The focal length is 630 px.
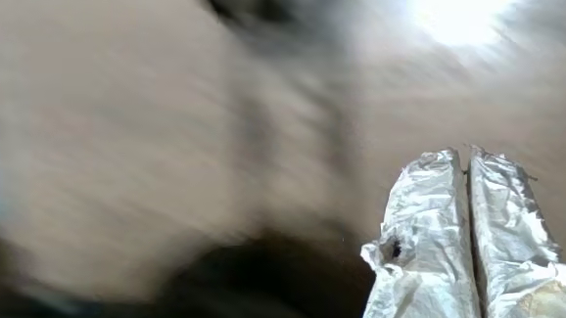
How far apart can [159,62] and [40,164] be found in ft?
0.661

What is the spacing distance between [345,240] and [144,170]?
0.233 meters

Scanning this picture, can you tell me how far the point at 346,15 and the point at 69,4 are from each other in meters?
0.299

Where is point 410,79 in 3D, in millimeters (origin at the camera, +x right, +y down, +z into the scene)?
(118, -73, 574)

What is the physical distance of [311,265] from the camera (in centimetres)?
65.7

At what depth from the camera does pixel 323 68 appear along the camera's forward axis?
0.609 meters

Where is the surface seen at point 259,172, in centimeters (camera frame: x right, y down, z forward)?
(-2.1, 1.5, 66.0)

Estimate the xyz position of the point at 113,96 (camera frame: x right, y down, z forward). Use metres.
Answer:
(-0.172, -0.064, 0.713)

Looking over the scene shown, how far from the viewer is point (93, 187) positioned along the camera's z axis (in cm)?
75.0

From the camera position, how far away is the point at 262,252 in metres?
0.676

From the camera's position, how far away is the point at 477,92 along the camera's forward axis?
21.66 inches

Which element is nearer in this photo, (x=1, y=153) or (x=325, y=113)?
(x=325, y=113)

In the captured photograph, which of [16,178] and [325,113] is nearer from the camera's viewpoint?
[325,113]

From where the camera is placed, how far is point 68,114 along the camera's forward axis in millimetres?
741

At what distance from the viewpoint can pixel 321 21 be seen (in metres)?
0.600

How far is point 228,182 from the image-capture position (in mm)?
678

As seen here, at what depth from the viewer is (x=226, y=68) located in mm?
651

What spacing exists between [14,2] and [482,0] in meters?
0.491

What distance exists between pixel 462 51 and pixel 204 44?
0.842 feet

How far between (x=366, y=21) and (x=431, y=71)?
75 mm
